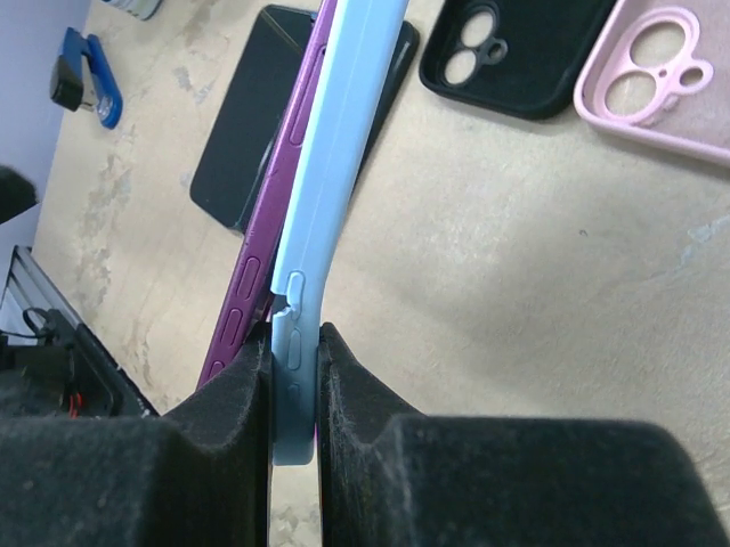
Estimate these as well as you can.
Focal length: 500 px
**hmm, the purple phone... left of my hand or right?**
left

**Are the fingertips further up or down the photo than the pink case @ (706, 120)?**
down

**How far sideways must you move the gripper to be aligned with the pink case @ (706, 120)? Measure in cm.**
right 13.7cm

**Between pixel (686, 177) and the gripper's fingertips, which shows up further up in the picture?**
pixel (686, 177)

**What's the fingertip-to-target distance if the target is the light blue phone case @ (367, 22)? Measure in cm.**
about 8.9cm

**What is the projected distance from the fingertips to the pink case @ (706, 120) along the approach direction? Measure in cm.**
about 6.3cm

